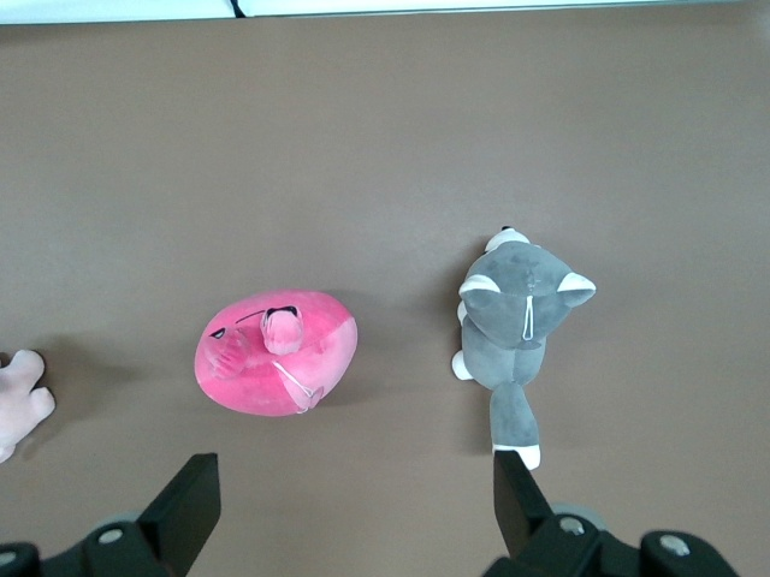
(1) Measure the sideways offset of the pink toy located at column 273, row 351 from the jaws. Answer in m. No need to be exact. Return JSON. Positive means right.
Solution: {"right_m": -0.10}
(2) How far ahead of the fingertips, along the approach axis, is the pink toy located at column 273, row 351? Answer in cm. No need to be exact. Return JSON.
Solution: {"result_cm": 29}
